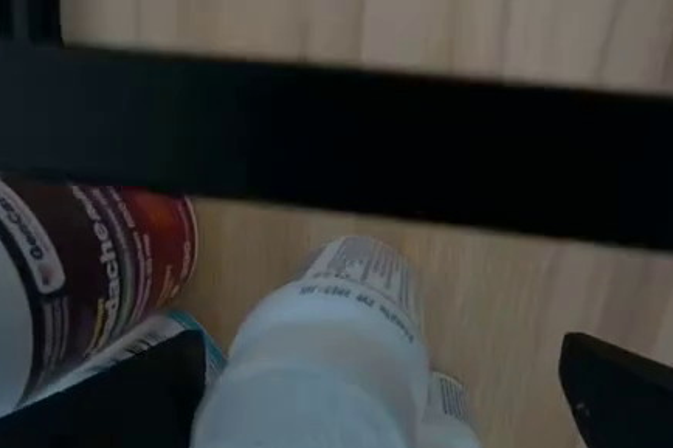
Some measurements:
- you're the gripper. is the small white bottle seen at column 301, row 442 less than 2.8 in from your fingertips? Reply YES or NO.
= YES.
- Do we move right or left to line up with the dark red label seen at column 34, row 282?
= left
